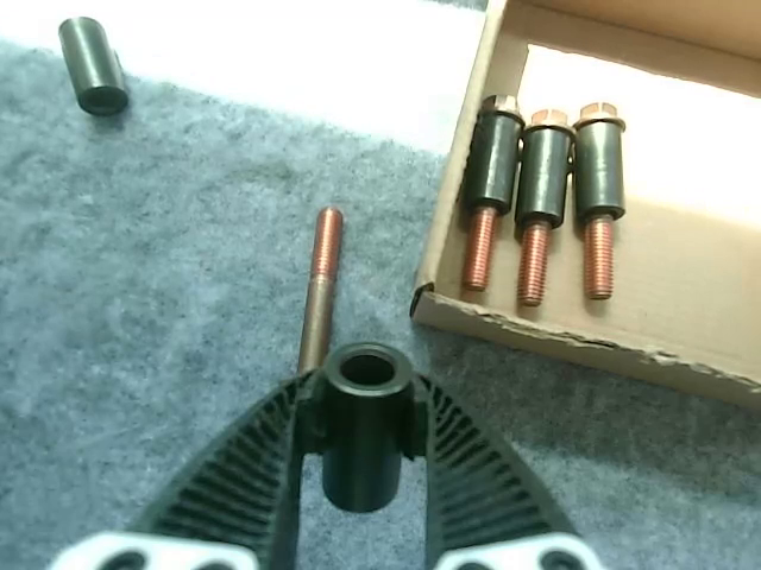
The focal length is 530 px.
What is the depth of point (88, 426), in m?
0.181
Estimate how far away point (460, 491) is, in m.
0.088
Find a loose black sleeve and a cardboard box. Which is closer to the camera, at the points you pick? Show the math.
Loose black sleeve: at (92, 80), depth ≈ 19.9 cm
Cardboard box: at (534, 331), depth ≈ 15.3 cm
Compare the depths: 15.3 < 19.9
Closer to the camera: cardboard box
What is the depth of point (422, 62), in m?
0.228
